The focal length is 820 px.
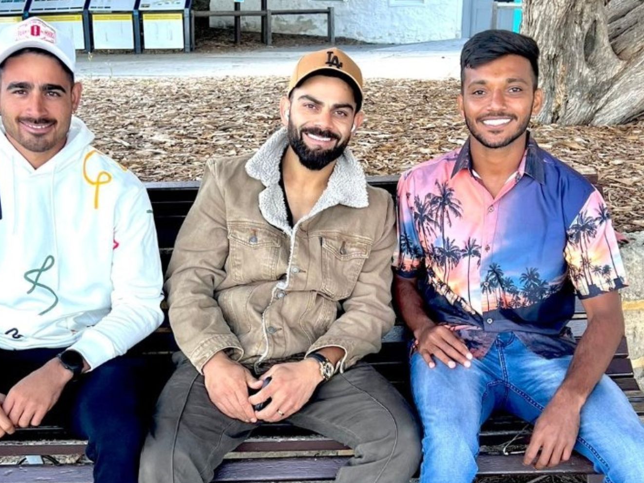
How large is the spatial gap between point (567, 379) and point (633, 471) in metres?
0.34

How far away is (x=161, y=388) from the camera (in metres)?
2.77

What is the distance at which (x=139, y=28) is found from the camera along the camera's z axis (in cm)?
1746

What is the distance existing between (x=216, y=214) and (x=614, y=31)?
14.3 ft

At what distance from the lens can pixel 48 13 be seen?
1762cm

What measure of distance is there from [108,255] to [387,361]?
112 centimetres

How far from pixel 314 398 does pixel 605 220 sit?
1.13 meters

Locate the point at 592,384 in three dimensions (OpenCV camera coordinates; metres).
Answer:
(0.85, 0.45, 2.59)

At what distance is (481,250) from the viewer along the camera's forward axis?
2.82 m

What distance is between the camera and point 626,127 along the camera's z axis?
6.00m

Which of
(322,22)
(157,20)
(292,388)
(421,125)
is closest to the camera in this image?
(292,388)

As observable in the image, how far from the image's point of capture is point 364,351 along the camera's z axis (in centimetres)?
277

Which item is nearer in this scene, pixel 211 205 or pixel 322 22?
pixel 211 205

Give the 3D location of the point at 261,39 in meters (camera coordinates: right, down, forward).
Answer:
(-1.47, -4.96, 20.14)

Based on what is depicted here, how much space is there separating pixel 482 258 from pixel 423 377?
0.45m

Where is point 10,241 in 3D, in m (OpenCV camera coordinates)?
(-1.03, 0.00, 2.69)

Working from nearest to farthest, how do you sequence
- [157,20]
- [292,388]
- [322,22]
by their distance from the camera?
[292,388] < [157,20] < [322,22]

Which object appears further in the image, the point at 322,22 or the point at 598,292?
the point at 322,22

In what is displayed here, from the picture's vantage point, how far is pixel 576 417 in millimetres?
2509

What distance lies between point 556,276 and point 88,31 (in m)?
16.6

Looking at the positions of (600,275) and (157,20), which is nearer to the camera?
(600,275)

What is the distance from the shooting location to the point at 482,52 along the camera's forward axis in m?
2.77

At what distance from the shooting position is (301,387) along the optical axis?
101 inches
